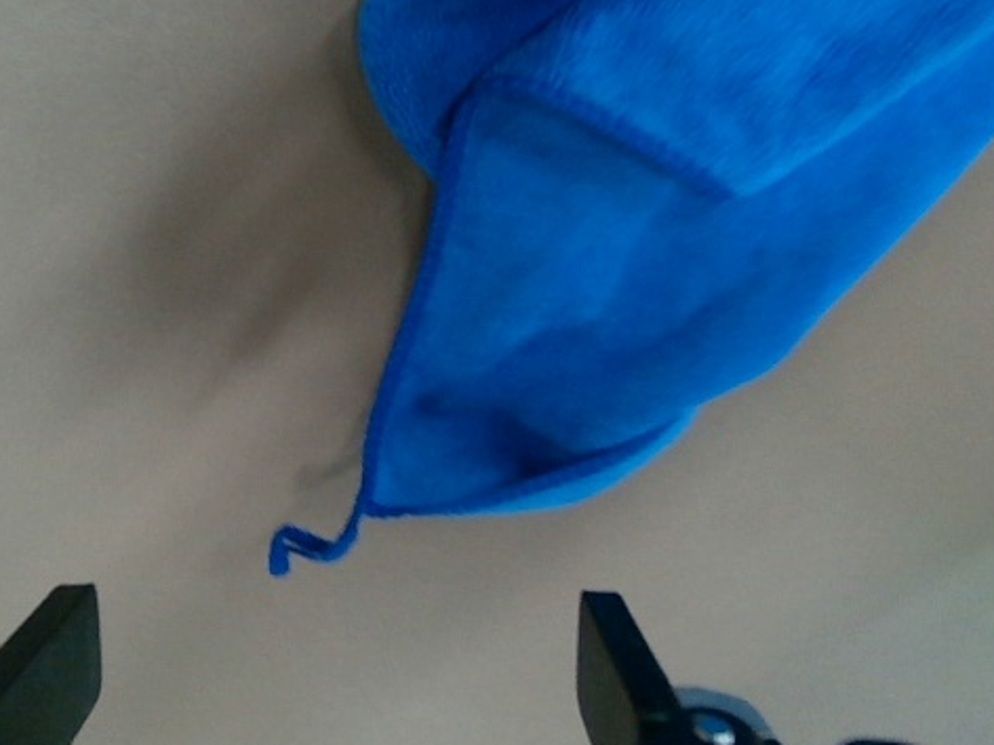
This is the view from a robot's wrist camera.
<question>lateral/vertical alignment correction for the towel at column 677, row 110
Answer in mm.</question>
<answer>81 mm to the right, then 104 mm up</answer>
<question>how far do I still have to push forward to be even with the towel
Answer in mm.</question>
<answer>52 mm</answer>
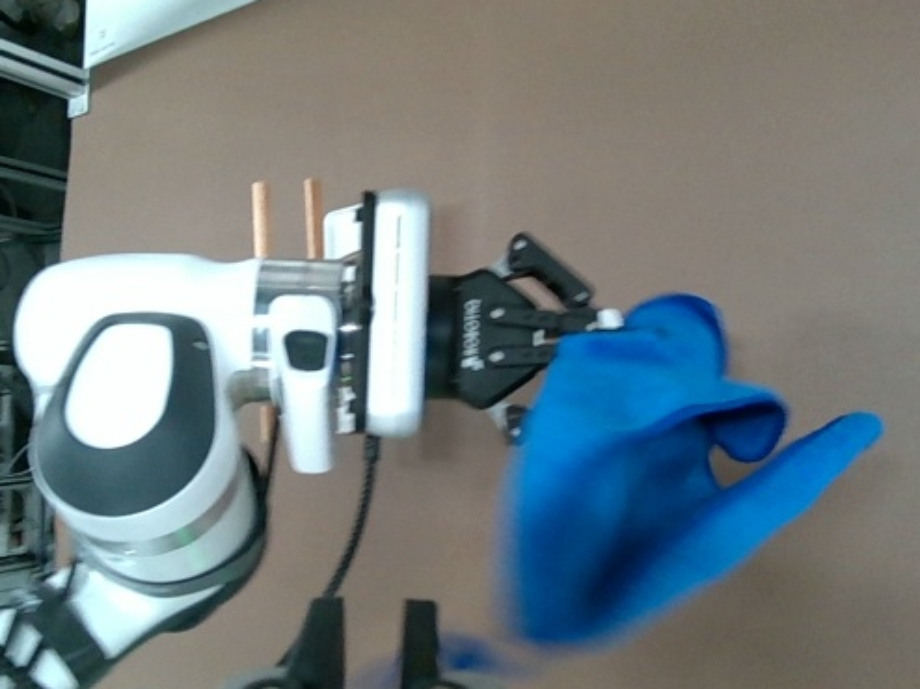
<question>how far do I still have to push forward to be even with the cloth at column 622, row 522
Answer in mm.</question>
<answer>141 mm</answer>
